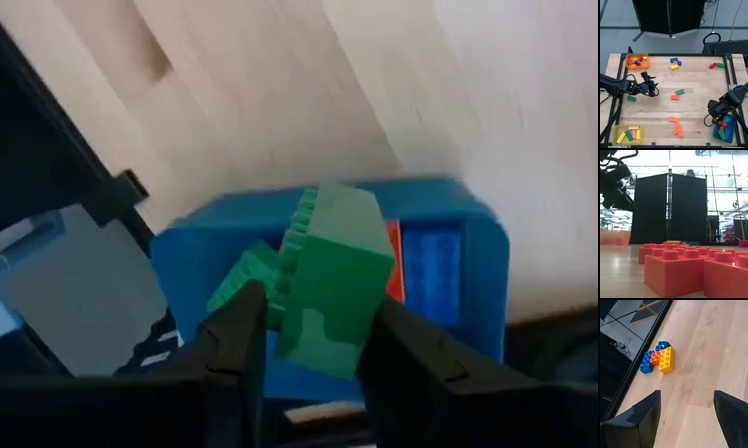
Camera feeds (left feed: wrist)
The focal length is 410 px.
nearer the camera? the point at 491,336 or the point at 464,332
Reply in plain English.

The point at 491,336 sits closer.

nearer the camera? the point at 231,167 or the point at 314,430
Reply in plain English.

The point at 231,167 sits closer.

What's the camera's distance to the point at 127,181? Measure in cm. Roughly is fine. Reply in plain English.

The depth is 28 cm.

So how far is the point at 544,332 from the point at 231,127? Measure in cm. Roughly is fine. Reply in plain English.

Looks like 23 cm.

How far from the camera would you say the point at 231,127 is? Measure in cm. Roughly is fine. Reply in plain English.

The camera is 25 cm from the point at 231,127.

